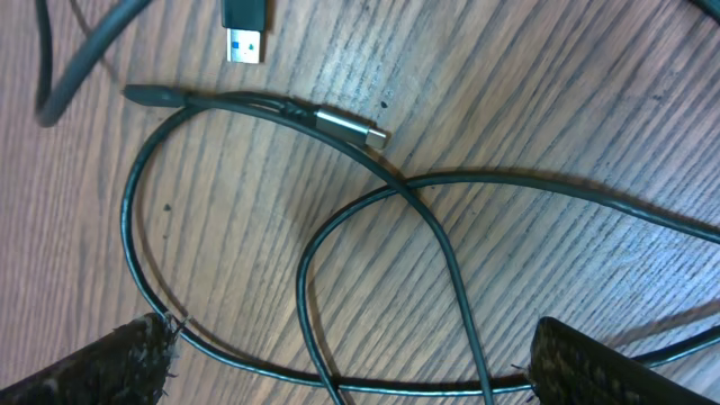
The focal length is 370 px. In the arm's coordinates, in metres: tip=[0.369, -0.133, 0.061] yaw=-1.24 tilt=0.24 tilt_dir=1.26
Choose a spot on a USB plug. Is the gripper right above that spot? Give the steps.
USB plug: at (243, 55)
Going straight down, the gripper lands at: (386, 239)
Error right in the image: about -0.060 m
Error up in the image: about 0.075 m
Image right, in the arm's axes = (cos(yaw), sin(yaw)) = (cos(-1.24), sin(-1.24)) = (0.325, -0.946)
Image up, in the arm's axes = (-sin(yaw), cos(yaw)) = (0.946, 0.325)
Move = error right * image right + error up * image up = -0.060 * (0.325, -0.946) + 0.075 * (0.946, 0.325) = (0.051, 0.081) m
Target = tip + move = (0.369, -0.133) + (0.051, 0.081) = (0.420, -0.052) m
Length of the move = sqrt(0.051^2 + 0.081^2) = 0.096 m
Lined up (within 0.02 m)? 0.096 >= 0.02, so no
